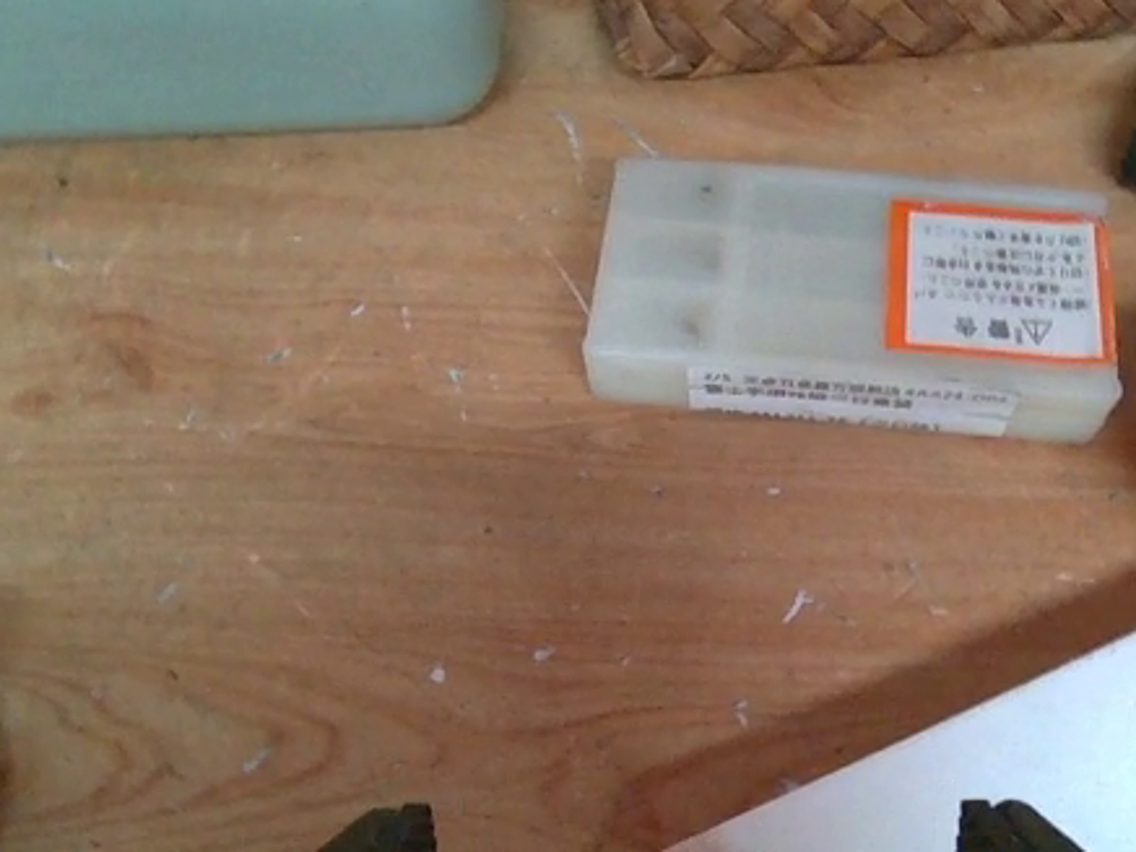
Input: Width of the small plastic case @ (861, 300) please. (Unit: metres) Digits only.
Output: 0.050
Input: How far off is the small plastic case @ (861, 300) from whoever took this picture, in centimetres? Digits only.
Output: 18.8
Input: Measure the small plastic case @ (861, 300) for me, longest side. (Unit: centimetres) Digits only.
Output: 9.5
